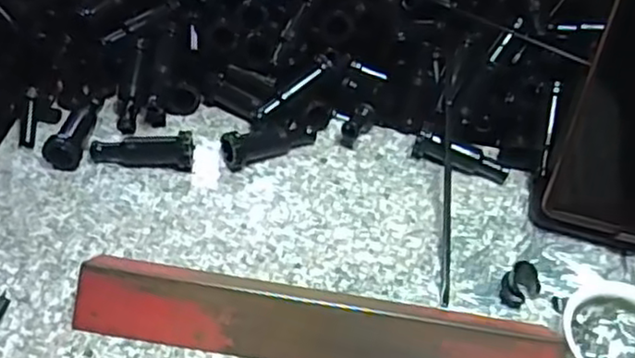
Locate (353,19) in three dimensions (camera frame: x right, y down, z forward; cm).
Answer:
(2.6, -11.7, 50.4)

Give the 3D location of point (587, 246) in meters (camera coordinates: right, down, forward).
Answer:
(0.177, 0.044, 0.459)

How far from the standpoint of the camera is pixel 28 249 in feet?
1.314

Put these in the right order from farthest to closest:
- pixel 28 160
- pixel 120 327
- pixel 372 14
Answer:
pixel 372 14, pixel 28 160, pixel 120 327

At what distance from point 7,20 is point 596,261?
427 mm

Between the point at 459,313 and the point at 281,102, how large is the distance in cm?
18.5

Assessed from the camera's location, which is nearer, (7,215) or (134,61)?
(7,215)

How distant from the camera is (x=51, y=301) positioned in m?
0.380

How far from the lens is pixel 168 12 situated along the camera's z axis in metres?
0.502

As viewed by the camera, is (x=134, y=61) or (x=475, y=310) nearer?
(x=475, y=310)

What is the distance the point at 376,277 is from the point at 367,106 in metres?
0.140

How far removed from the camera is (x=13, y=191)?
0.429 metres

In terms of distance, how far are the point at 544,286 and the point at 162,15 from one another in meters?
0.324

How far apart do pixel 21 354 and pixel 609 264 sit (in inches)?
14.07

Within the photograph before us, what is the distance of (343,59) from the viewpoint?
511 mm

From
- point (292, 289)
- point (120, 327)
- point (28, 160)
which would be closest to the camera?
point (120, 327)

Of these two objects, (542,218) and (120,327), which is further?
(542,218)

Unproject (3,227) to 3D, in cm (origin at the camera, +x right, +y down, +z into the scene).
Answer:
(-19.0, 2.9, 41.0)

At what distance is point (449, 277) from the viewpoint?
42.3 cm

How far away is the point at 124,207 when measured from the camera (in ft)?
1.418

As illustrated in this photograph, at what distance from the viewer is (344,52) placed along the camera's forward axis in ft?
1.661

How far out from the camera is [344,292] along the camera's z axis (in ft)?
1.340

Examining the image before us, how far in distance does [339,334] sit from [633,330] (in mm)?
173
